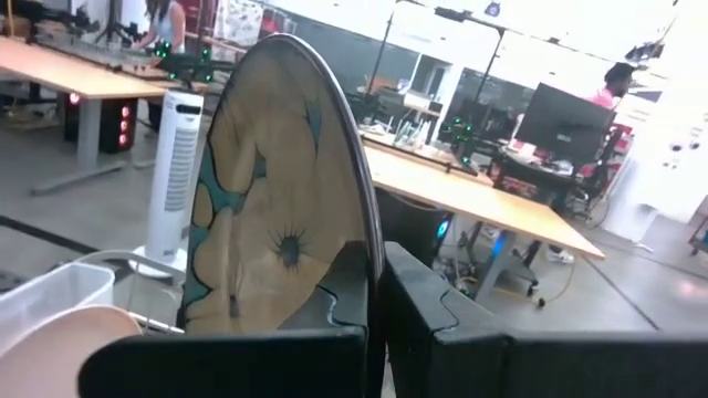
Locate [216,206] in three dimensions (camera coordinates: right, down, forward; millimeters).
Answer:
(-75, 6, 198)

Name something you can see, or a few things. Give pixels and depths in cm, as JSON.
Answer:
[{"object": "patterned glassy plate", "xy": [282, 188], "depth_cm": 16.1}]

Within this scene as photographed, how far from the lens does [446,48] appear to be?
2.988 meters

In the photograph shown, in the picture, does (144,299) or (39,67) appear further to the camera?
(39,67)

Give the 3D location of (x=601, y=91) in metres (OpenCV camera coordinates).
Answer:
(2.899, -1.212, 4.140)

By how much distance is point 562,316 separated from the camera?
103.64 inches

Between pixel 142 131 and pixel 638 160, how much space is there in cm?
565.9

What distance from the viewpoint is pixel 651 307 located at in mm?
3226

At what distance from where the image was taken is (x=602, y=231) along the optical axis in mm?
5116

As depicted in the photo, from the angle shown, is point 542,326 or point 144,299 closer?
point 144,299

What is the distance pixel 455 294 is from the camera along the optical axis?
72mm

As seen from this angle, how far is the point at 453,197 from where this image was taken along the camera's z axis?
1.834m

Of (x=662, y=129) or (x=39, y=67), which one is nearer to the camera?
(x=39, y=67)

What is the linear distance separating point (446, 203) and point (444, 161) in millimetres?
830

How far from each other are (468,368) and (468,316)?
1.7cm

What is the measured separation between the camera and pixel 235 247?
0.627 feet

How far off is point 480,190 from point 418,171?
39.1cm

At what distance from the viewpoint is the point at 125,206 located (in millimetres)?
2296
